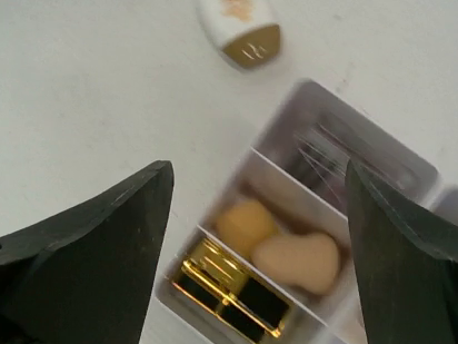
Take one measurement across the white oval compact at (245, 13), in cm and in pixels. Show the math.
True span: about 6.1 cm
Edge pixels: (208, 36), (267, 0)
Span in pixels = sqrt((267 - 208)^2 + (36 - 0)^2) = 69 px
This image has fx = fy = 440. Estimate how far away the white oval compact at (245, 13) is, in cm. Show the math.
Depth = focal length * true span / span in pixels = 440 * 6.1 / 69 = 38.9 cm
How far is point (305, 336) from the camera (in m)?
0.274
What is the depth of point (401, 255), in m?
0.086
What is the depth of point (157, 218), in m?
0.135
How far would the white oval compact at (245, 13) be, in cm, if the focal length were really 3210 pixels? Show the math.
Depth = focal length * true span / span in pixels = 3210 * 6.1 / 69 = 283.8 cm
